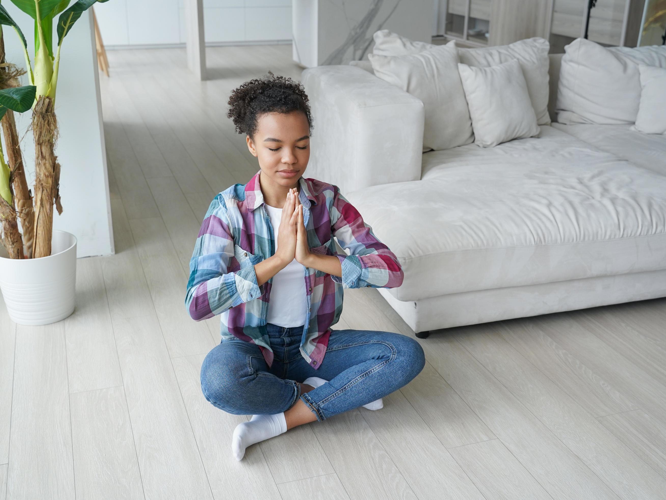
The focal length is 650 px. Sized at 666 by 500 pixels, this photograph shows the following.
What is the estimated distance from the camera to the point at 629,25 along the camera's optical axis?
4943mm

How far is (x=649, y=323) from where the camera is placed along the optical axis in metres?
2.21

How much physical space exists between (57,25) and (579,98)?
2280 millimetres

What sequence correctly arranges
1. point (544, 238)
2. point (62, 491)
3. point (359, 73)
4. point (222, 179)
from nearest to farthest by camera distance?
point (62, 491) < point (544, 238) < point (359, 73) < point (222, 179)

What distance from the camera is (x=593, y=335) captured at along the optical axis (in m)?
2.13

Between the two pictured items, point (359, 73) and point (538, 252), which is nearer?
point (538, 252)

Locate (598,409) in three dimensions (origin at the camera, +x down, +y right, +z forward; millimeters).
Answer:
(430, 718, 1761)

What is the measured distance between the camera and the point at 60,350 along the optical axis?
197cm

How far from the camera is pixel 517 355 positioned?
2.01 metres

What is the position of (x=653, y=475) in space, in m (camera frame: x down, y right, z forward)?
(0.53, 0.75, 1.53)

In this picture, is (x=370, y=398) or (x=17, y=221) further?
(x=17, y=221)

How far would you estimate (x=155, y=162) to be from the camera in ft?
12.3

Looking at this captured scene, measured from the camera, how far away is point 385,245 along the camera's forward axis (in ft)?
5.62

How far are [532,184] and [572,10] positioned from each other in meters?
3.87

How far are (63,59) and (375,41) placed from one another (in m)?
1.33

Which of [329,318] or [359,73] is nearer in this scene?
[329,318]

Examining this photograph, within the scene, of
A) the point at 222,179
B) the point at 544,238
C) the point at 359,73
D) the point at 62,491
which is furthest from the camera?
the point at 222,179

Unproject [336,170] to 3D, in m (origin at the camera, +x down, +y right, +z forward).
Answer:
(-0.32, 0.01, 2.63)

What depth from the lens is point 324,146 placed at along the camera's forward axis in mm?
2744

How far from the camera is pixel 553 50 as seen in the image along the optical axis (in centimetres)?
577

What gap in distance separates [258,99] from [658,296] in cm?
161

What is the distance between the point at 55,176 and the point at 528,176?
5.27 ft

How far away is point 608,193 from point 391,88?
2.90 feet
